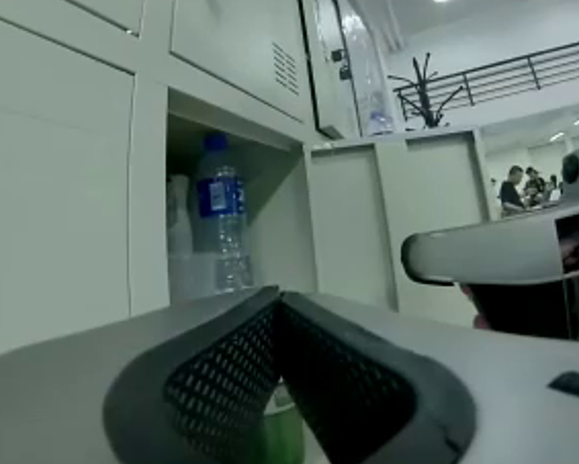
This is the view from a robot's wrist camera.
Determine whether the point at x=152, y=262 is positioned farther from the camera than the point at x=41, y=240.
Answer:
Yes
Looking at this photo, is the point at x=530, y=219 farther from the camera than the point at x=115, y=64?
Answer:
No
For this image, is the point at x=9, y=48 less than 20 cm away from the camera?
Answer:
Yes
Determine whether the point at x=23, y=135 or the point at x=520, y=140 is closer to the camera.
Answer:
The point at x=23, y=135
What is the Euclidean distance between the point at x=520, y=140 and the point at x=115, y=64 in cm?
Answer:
619.2 cm
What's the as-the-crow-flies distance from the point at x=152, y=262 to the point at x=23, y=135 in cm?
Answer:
10.6 cm
